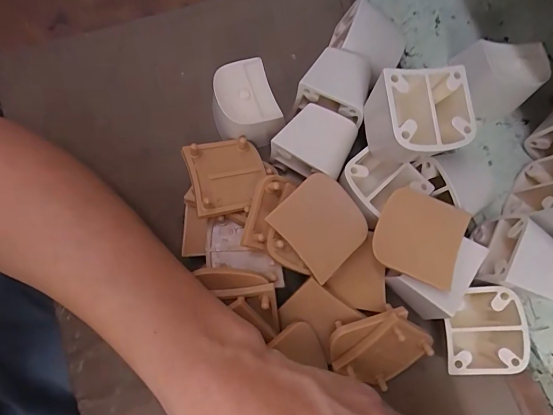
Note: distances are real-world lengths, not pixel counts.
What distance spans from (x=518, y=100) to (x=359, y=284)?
0.183m

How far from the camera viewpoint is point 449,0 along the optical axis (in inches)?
12.14

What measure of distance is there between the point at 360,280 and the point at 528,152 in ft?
0.567

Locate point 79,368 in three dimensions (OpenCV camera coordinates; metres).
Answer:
(-0.129, 0.106, 0.244)

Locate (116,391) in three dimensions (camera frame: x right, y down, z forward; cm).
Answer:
(-10.4, 12.0, 24.2)

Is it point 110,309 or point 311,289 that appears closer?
point 110,309

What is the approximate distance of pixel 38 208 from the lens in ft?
0.598

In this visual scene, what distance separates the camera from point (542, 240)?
22.4 cm

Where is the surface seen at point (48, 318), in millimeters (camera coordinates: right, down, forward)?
(-217, 106, 354)

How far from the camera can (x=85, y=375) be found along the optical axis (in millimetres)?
245

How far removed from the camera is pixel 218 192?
0.243 meters

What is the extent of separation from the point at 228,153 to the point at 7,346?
311mm

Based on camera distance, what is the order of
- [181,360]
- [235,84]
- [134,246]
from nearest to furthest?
[181,360]
[134,246]
[235,84]

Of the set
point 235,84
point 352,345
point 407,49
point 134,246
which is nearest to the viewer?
point 134,246

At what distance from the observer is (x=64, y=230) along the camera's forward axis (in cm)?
17.9

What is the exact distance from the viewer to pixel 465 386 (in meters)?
0.268

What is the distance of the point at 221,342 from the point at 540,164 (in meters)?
0.256

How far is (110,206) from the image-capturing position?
0.648 ft

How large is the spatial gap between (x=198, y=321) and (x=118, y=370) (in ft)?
0.382

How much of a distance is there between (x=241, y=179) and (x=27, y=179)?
119 mm

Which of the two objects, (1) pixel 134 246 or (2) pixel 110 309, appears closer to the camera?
(2) pixel 110 309

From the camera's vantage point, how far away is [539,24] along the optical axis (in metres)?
0.312

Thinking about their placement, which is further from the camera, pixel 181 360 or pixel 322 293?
pixel 322 293
